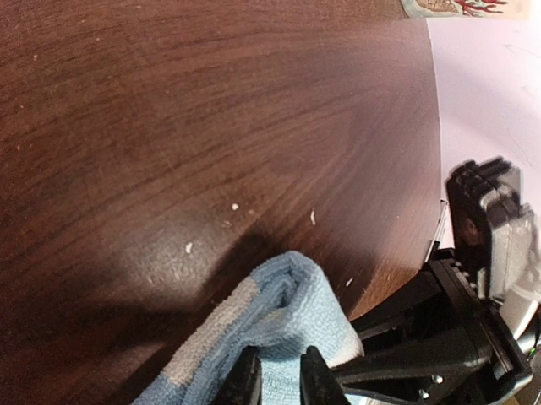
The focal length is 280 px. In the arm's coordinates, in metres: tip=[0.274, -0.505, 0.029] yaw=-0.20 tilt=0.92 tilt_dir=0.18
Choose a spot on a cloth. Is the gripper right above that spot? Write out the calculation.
Cloth: pixel (282, 311)
Going straight down, the gripper lands at: (280, 357)
Offset right in the image ≈ 0.003 m
Offset up in the image ≈ 0.018 m
Image right, in the arm's axes = (cos(yaw), sin(yaw)) = (cos(-0.20), sin(-0.20)) = (0.980, -0.199)
Image up, in the arm's axes = (-sin(yaw), cos(yaw)) = (0.199, 0.980)
Move = offset right * image right + offset up * image up = 0.003 * (0.980, -0.199) + 0.018 * (0.199, 0.980) = (0.007, 0.017) m
New position = tip + move = (0.274, -0.505) + (0.007, 0.017) = (0.281, -0.488) m
Length of the move = sqrt(0.007^2 + 0.017^2) = 0.018 m
Lined up (within 0.02 m)? 0.018 < 0.02, so yes
